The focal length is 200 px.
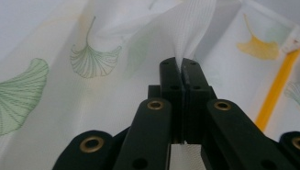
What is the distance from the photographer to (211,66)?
7.38 inches

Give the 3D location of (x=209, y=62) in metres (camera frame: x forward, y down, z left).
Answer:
(0.189, -0.022, -0.058)

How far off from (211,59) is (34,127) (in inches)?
6.23

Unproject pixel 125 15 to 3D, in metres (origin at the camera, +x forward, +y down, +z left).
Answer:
(0.207, -0.072, 0.025)

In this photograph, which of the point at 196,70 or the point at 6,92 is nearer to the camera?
the point at 196,70

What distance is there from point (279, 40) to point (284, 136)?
0.660ft

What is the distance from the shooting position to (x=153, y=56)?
174 mm

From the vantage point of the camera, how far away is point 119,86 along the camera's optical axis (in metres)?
0.167

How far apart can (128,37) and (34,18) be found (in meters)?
0.092

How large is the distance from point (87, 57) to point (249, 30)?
0.177 meters

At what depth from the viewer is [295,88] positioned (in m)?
0.190

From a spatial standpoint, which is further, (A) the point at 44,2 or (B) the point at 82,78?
(A) the point at 44,2

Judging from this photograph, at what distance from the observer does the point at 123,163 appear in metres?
0.053

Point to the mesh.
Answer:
[199,25]

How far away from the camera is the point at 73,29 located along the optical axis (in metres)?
0.193

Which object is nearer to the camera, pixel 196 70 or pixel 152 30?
pixel 196 70

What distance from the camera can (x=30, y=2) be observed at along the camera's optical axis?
20.6 cm

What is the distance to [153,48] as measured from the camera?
0.574ft
